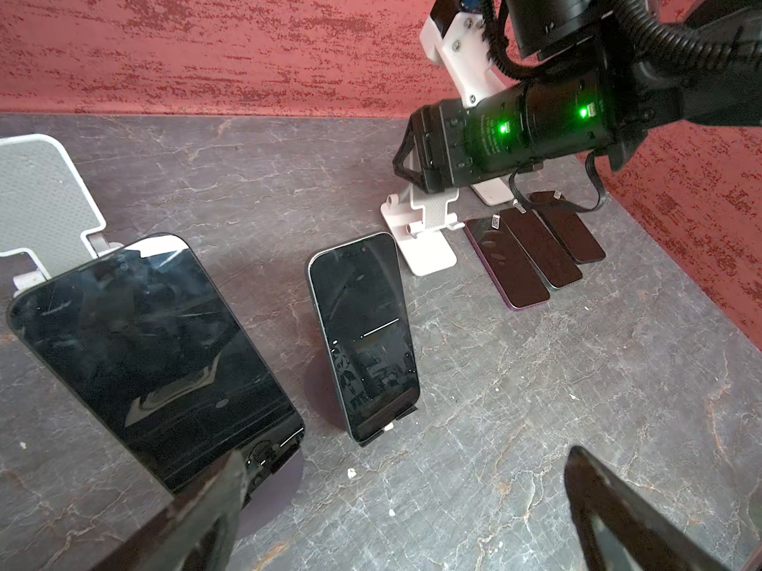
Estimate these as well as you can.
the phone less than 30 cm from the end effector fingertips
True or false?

True.

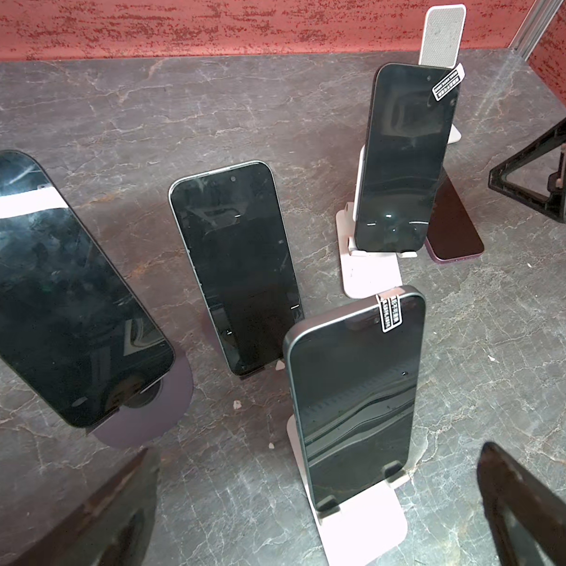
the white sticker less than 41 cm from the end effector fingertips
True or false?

True.

